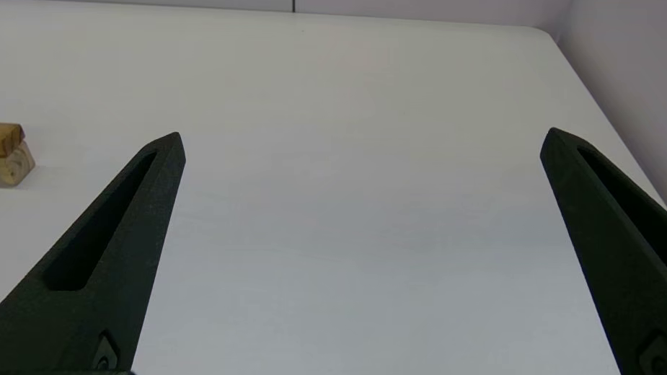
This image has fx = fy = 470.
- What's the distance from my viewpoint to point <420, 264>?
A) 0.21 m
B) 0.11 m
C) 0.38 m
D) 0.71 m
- C)
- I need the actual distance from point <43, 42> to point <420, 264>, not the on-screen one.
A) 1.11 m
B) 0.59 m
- B)
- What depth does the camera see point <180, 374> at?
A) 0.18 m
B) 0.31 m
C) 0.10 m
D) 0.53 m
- B)
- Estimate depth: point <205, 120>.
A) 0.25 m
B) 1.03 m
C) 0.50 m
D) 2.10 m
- C)
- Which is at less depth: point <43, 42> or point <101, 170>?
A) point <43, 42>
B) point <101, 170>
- B)
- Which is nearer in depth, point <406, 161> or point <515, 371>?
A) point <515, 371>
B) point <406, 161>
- A)
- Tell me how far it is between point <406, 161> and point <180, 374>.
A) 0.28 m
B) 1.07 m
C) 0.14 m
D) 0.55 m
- A)
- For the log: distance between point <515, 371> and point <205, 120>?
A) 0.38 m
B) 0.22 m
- A)
